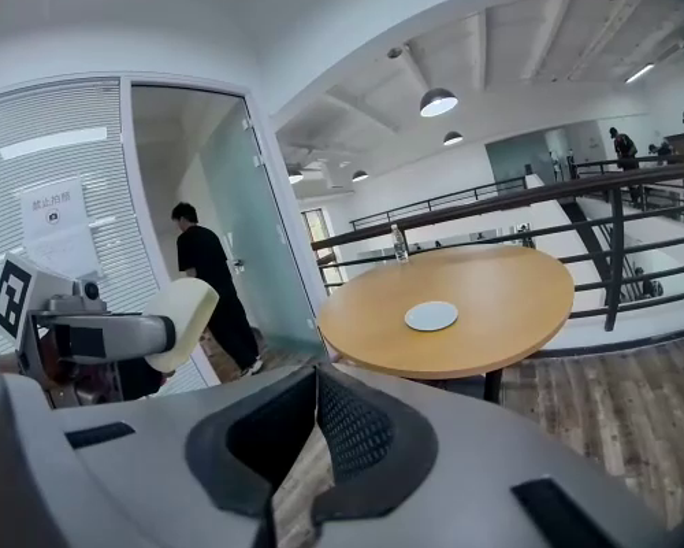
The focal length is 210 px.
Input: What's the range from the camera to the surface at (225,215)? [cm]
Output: 191.3 centimeters
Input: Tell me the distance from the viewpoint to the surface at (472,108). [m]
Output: 4.406 meters
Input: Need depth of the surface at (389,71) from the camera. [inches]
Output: 117.6 inches
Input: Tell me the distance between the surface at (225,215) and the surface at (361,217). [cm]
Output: 631.6 centimeters
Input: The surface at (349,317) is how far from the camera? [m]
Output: 0.767 meters
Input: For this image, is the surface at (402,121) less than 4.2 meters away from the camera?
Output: no
